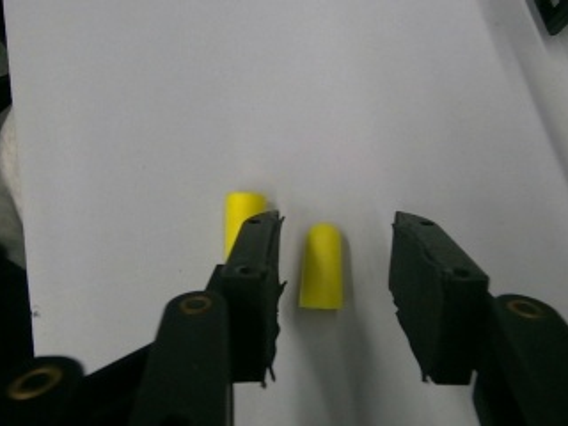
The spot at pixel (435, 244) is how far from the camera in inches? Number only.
3.1
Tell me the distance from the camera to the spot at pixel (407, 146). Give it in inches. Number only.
4.8
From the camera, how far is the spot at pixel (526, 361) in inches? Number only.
2.1
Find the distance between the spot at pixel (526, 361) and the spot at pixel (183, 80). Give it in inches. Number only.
5.1
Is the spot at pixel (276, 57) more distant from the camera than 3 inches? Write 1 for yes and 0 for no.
1
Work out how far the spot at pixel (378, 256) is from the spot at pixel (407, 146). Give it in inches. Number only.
1.4
